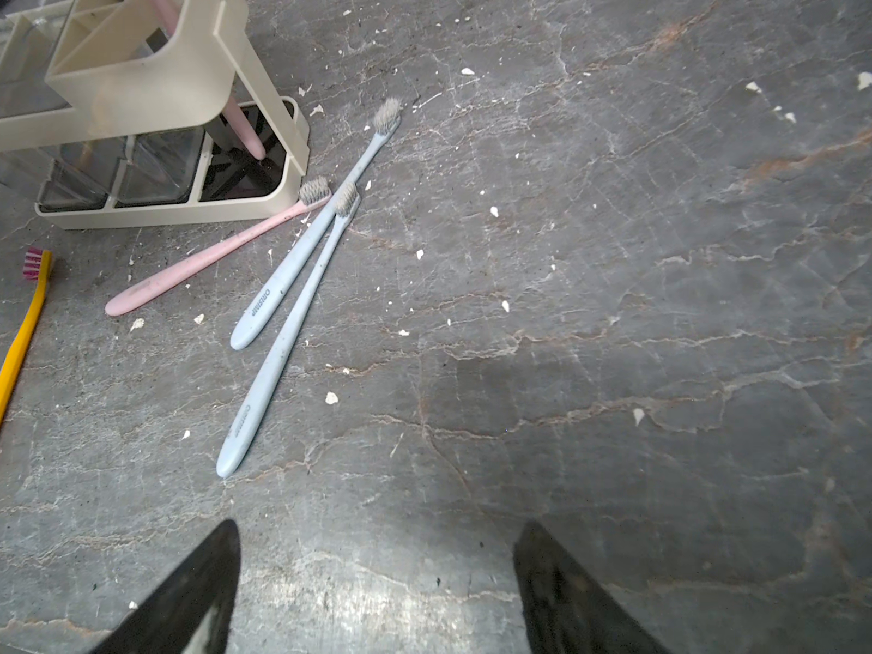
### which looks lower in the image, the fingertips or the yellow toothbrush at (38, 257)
In the image, the fingertips appear lower than the yellow toothbrush at (38, 257).

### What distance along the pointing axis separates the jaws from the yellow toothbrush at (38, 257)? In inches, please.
Something like 8.5in.

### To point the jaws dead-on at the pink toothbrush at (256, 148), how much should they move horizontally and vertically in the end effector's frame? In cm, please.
Go 8.7cm to the left and 7.8cm up.

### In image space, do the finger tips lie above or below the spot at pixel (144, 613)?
In the image, the finger tips are above the spot at pixel (144, 613).

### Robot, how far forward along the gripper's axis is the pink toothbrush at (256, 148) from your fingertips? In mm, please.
Estimated 203mm.

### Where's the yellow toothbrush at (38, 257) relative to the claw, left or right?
I'd say left.

